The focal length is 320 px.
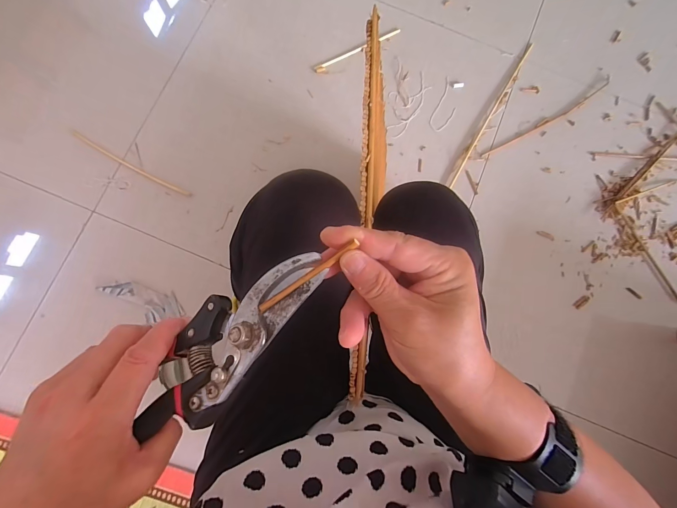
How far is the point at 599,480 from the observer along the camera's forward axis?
0.723 feet

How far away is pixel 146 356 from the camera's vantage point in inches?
7.35

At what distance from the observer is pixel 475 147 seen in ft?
2.547

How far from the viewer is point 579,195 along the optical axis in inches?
29.84

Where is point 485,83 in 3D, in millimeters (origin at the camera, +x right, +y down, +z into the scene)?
(368, -428, 804)

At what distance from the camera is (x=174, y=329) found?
206 millimetres

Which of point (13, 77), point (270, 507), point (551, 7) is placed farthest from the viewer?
point (13, 77)

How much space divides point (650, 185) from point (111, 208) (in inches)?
49.18

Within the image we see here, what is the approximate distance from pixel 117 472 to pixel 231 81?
0.825 m

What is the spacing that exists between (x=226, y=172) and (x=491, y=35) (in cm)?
76.2

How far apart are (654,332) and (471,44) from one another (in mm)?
840

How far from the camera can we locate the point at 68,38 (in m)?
1.674

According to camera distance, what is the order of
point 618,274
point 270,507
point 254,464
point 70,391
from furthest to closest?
point 618,274 → point 254,464 → point 270,507 → point 70,391

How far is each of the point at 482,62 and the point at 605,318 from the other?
722 millimetres

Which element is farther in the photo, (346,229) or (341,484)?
(341,484)

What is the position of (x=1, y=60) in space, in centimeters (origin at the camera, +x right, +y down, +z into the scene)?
(-146.9, -84.4, 139.8)

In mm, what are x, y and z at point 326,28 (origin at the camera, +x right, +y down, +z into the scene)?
(-30, -570, 810)

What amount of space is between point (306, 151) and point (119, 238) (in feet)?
1.512

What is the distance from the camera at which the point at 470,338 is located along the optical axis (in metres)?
0.183

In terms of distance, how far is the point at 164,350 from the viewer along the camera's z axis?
0.643 feet

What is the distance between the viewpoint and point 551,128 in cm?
78.5

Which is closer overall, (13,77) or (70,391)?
(70,391)

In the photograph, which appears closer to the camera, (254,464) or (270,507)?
(270,507)
